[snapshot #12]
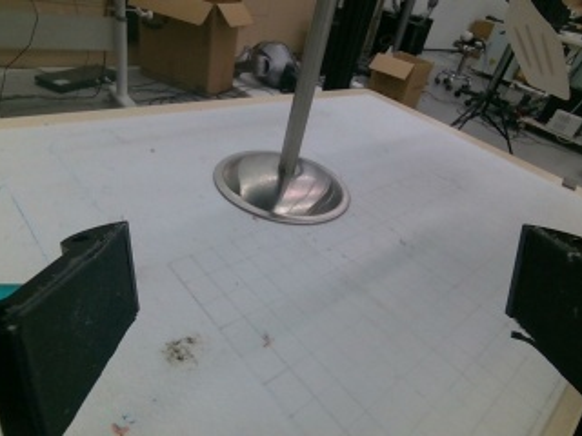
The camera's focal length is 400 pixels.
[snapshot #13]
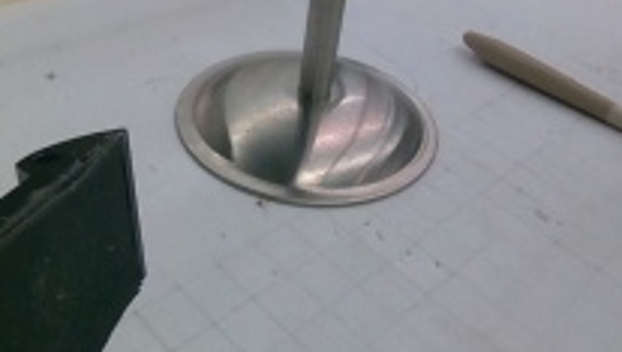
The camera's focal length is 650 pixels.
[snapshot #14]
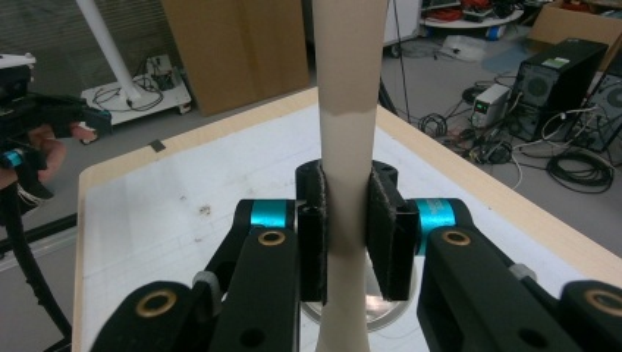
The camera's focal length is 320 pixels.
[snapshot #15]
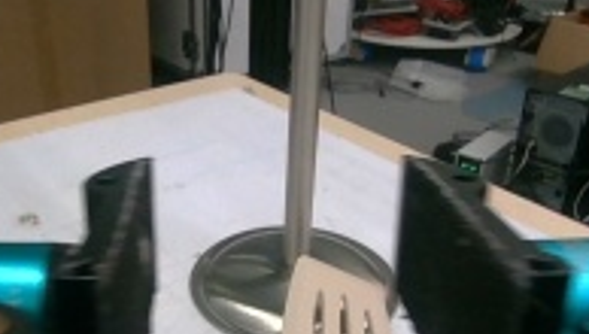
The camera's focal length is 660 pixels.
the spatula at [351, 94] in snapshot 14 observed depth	8 cm
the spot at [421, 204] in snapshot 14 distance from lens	8 cm
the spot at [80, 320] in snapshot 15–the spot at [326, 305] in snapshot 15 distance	33 cm
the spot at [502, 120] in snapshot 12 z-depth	301 cm
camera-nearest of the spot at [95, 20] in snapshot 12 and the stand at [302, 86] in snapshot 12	the stand at [302, 86] in snapshot 12
